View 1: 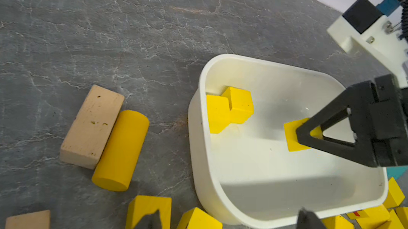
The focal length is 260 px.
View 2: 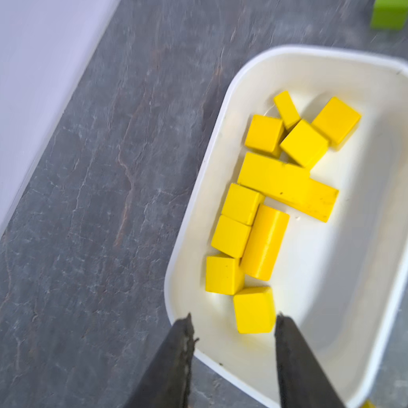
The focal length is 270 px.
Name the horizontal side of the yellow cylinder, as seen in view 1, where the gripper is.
Right
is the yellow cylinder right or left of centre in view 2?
Right
